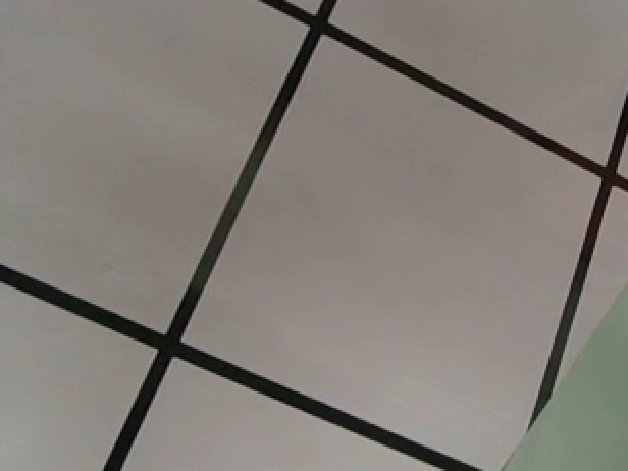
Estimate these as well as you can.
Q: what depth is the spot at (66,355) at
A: 7.7in.
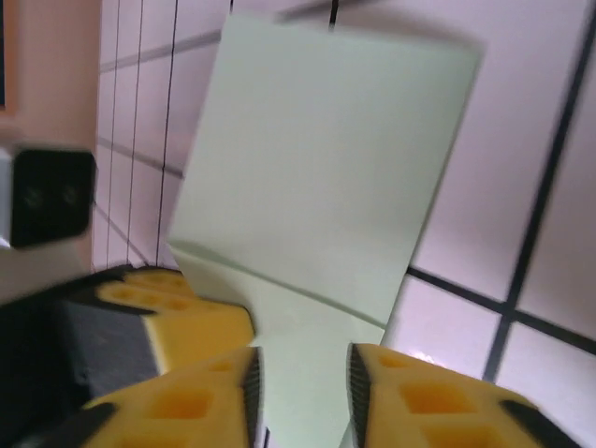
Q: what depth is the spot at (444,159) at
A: 4.9in.
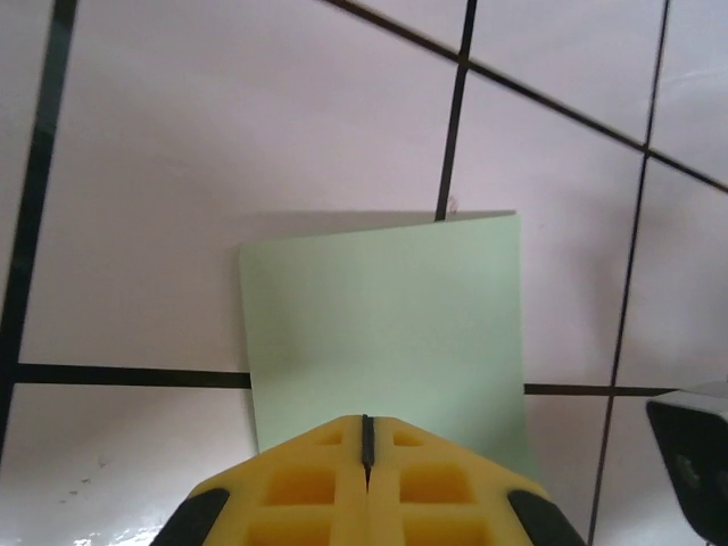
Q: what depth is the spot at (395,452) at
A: 2.9in.
